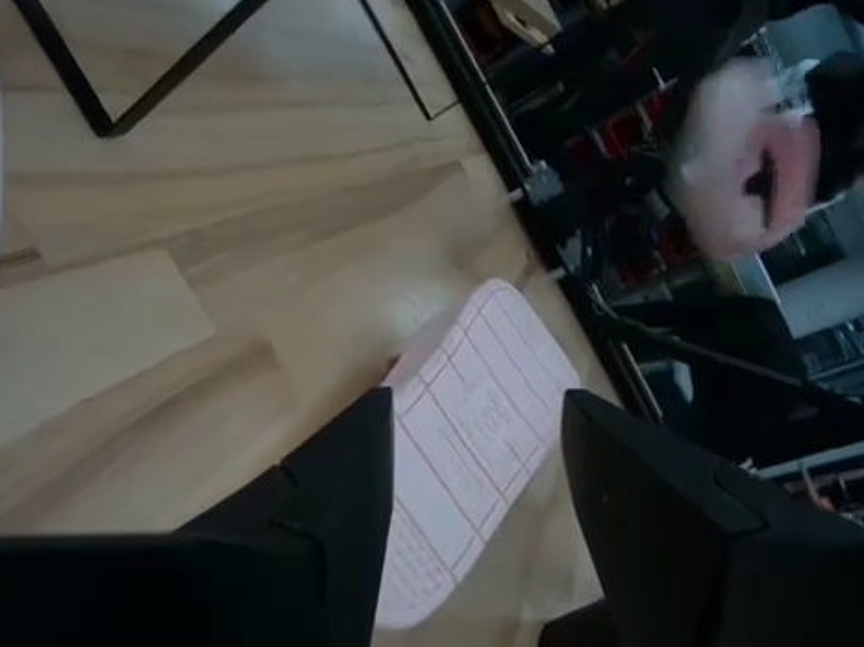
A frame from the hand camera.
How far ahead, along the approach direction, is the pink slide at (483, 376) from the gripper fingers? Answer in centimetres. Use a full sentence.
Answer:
The fingertips would draw even with the pink slide at (483, 376) after a forward move of 18.8 centimetres.
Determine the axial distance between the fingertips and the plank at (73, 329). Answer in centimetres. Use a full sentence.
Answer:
Along the tool axis, the plank at (73, 329) sits beyond the tool tip by 9.1 centimetres.
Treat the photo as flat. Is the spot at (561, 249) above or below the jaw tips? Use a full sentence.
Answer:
In the photo, the spot at (561, 249) is above the jaw tips.
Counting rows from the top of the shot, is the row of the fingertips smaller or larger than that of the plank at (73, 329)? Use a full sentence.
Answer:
The row number is larger for the fingertips.
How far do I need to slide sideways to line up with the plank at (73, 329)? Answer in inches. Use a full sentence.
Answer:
With respect to the gripper tips, the lateral displacement of the plank at (73, 329) is 5.1 inches to the left.
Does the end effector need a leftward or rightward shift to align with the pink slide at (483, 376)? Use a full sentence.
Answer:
Aligning the TCP with the pink slide at (483, 376) requires a shift to the right.
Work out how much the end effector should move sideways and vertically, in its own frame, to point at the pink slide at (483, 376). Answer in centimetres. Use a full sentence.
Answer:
To line the gripper up with the pink slide at (483, 376) in its own frame, it should move 2.0 centimetres to the right and 8.0 centimetres down.
